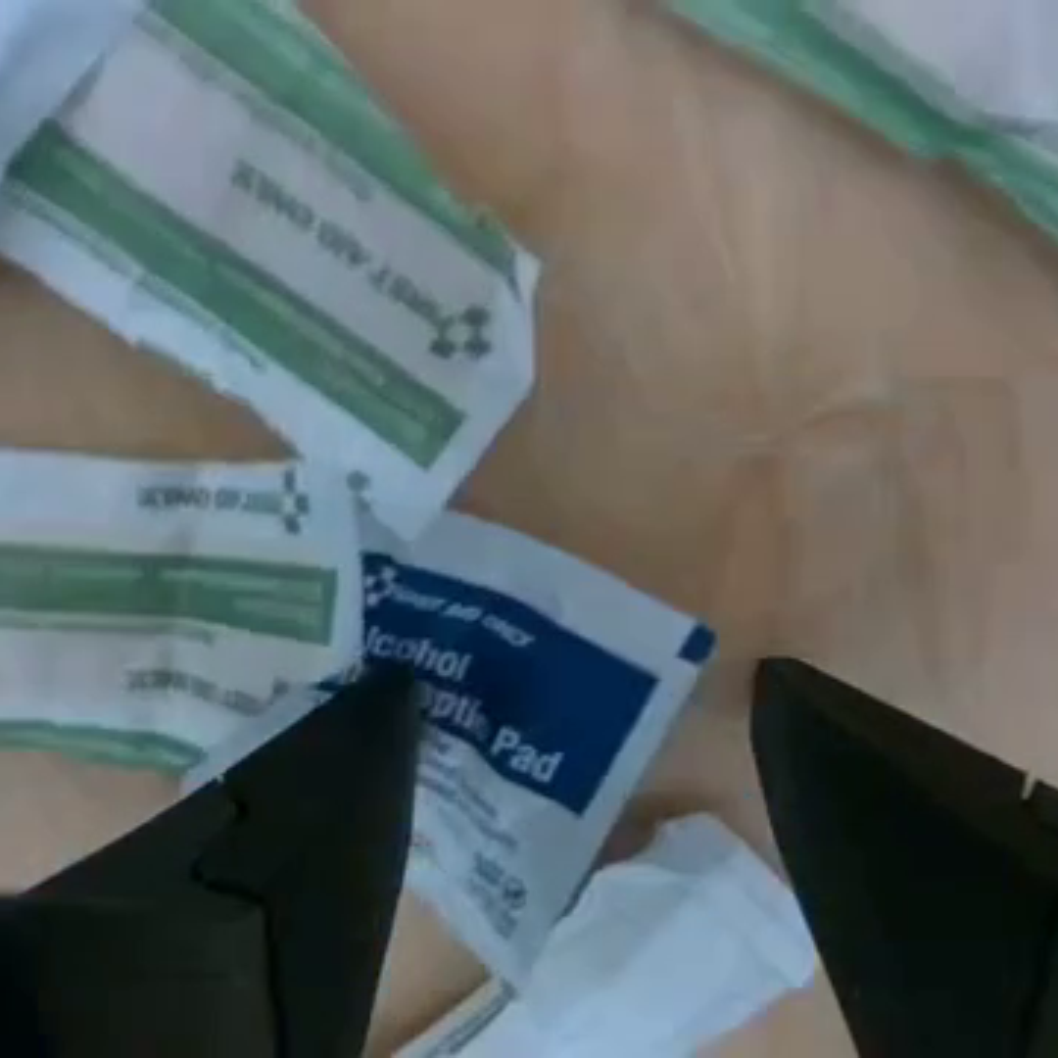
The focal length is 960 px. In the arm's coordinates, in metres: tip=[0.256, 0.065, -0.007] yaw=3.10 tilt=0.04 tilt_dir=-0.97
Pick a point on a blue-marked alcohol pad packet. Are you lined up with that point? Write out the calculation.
Blue-marked alcohol pad packet: at (530, 721)
Going straight down, the gripper lands at: (592, 698)
Error right in the picture ≈ -0.007 m
Error up in the picture ≈ 0.000 m
Picture right, in the arm's axes = (cos(yaw), sin(yaw)) = (cos(3.10), sin(3.10)) = (-0.999, 0.042)
Picture up, in the arm's axes = (-sin(yaw), cos(yaw)) = (-0.042, -0.999)
Move = error right × picture right + error up × picture up = -0.007 × (-0.999, 0.042) + 0.000 × (-0.042, -0.999) = (0.007, 0.000) m
New position = tip + move = (0.256, 0.065) + (0.007, 0.000) = (0.263, 0.065) m
Length of the move = √(0.007² + 0.000²) = 0.007 m
Lined up (within 0.02 m)? 0.007 < 0.02, so yes
